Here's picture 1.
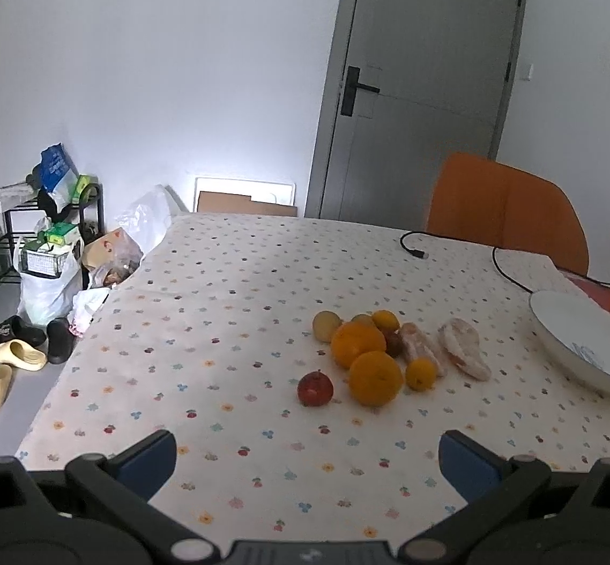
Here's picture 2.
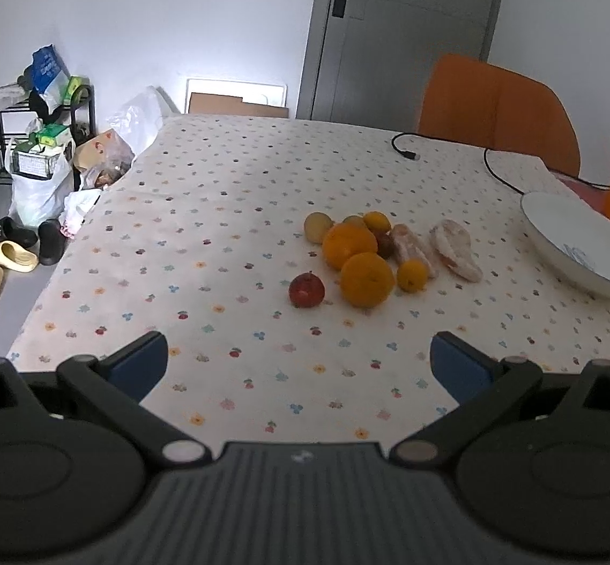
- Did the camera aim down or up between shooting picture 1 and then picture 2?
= down
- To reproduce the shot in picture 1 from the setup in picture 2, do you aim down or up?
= up
